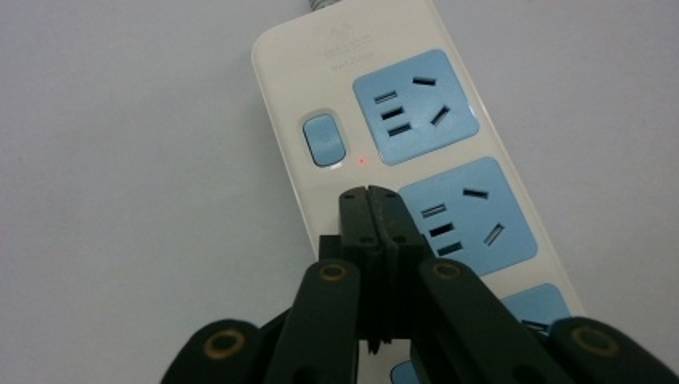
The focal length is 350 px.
Prompt: distance camera the blue switch near (324, 140)
Use a full sentence.
Response: The distance from the camera to the blue switch near (324, 140) is 4.8 in.

Prompt: which one is more distant the spot at (250, 114) or the spot at (402, 365)
Use a full sentence.
Response: Between the spot at (250, 114) and the spot at (402, 365), the object deeper in the scene is the spot at (250, 114).

Prompt: How far back from the lens is the small red light near (361, 162)? Use a full sentence.
Response: From the look of it, the small red light near (361, 162) is 4.6 in from the camera.

Prompt: How far apart are the small red light near (361, 162) and the blue switch near (324, 140) in real space, point to point? Use a full sentence.
Response: Measured point to point, the small red light near (361, 162) and the blue switch near (324, 140) are 0.6 in apart.

Prompt: Find the depth of the spot at (108, 303). Use a full sentence.
Response: From the lens, the spot at (108, 303) is about 5.8 in away.

Prompt: Tell me how far it is between the spot at (50, 332) and the spot at (274, 48). Use a full sentence.
Response: The direct distance between the spot at (50, 332) and the spot at (274, 48) works out to 5.9 in.

Prompt: is the spot at (361, 117) more distant from the lens than the spot at (50, 332)
Response: no

